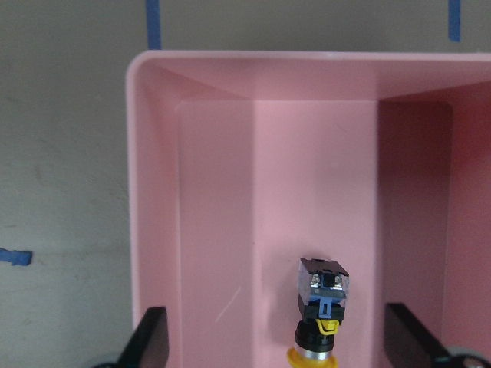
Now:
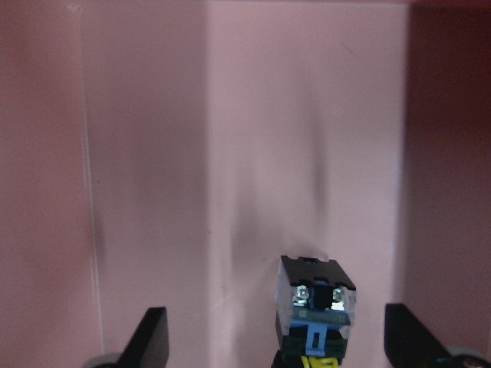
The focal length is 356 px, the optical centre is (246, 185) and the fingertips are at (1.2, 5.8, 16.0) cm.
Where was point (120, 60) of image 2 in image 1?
[202, 138]
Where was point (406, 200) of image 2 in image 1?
[380, 222]
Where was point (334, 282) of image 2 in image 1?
[335, 272]
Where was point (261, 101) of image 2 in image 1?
[287, 160]
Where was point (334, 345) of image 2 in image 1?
[336, 311]
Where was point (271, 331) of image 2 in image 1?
[294, 309]
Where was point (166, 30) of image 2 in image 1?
[230, 119]
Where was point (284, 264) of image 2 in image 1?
[302, 262]
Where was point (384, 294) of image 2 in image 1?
[369, 282]
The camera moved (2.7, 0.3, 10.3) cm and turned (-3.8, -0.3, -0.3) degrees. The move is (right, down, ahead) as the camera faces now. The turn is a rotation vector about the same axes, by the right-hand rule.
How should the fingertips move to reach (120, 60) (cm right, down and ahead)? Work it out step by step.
Same point in image 1: (202, 138)
Lens distortion: small
Corrected for the turn = (202, 138) rotated by (3.8, 0.3, 0.3) degrees = (204, 114)
Parallax in x = 204 - 120 = 84 px
Pixels from centre = 204 - 246 = -42 px
Depth = (focal length × move right - pixels from centre × move ahead) / parallax = (356 × 2.7 - (-42) × 10.3) / 84 = (961.2 - (-432.6)) / 84 = 1393.8 / 84 = 16.6 cm
Right of the camera = (x - centre x) × depth / focal length = (120 - 246) × 16.6 / 356 = -5.9 cm
Down from the camera = (y - centre y) × depth / focal length = (60 - 185) × 16.6 / 356 = -5.8 cm
Offset = (right, down, depth) - fingertips = (-5.9, -5.8, 16.6) - (1.2, 5.8, 16.0) = (-7.1, -11.6, 0.6) cm
Between the fingers? no
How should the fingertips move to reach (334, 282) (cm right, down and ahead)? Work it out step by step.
Same point in image 1: (335, 272)
Lens distortion: small
Corrected for the turn = (335, 272) rotated by (3.8, 0.3, 0.3) degrees = (335, 248)
Parallax in y = 248 - 282 = -34 px
Pixels from centre = 248 - 185 = 63 px
Depth = (focal length × move down - pixels from centre × move ahead) / parallax = (356 × 0.3 - 63 × 10.3) / (-34) = (106.8 - 648.9) / (-34) = -542.1 / (-34) = 15.9 cm
Right of the camera = (x - centre x) × depth / focal length = (334 - 246) × 15.9 / 356 = 3.9 cm
Down from the camera = (y - centre y) × depth / focal length = (282 - 185) × 15.9 / 356 = 4.3 cm
Offset = (right, down, depth) - fingertips = (3.9, 4.3, 15.9) - (1.2, 5.8, 16.0) = (2.7, -1.5, -0.1) cm
Between the fingers? maybe
